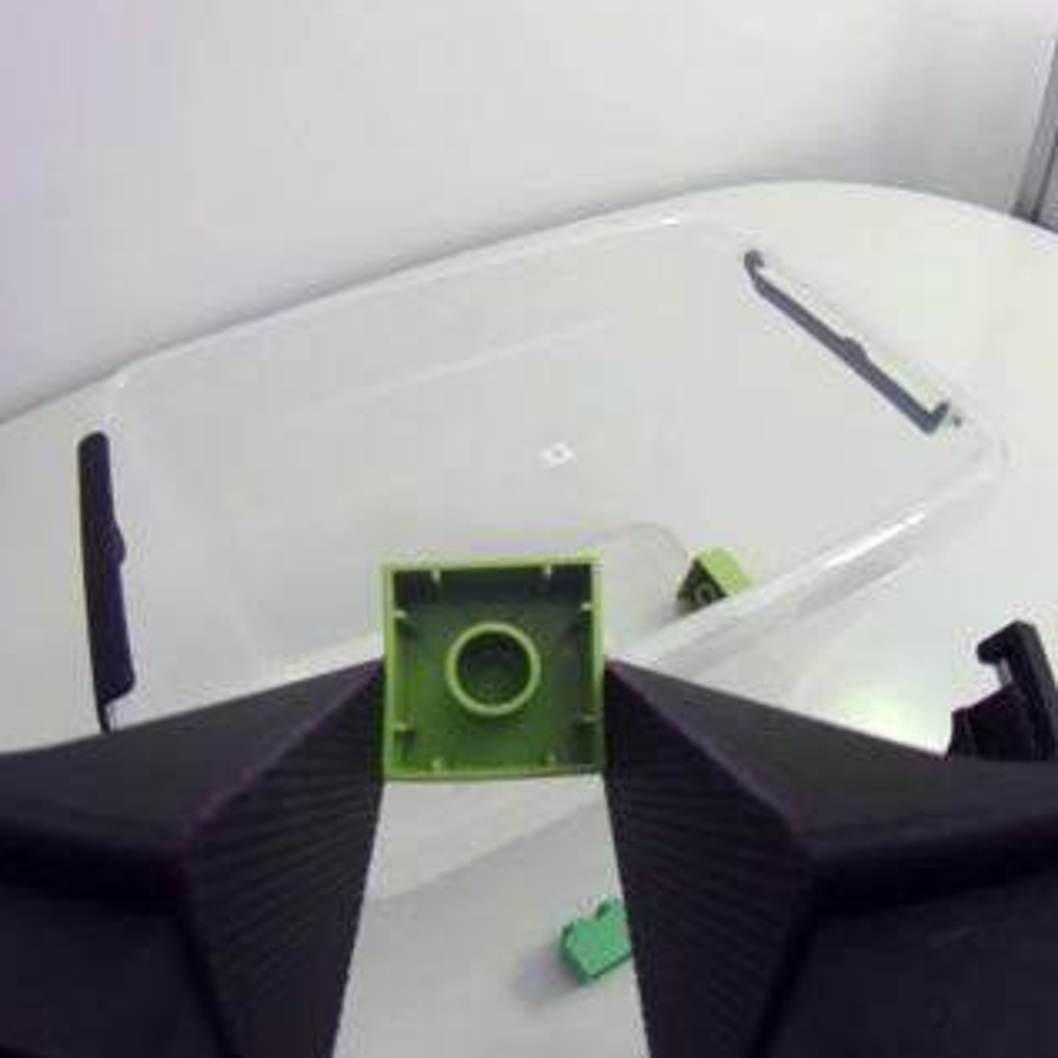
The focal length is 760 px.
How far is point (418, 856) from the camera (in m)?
0.282
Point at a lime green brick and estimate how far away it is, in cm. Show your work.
Pixel: (492, 669)
Edge pixels: (492, 562), (492, 775)
Size in pixels = 775 − 562 = 213 px
Real size ≈ 3.1 cm
Depth = focal length × real size / size in pixels = 760 × 3.1 / 213 = 11.1 cm
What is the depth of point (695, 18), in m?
0.616
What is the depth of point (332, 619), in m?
0.365
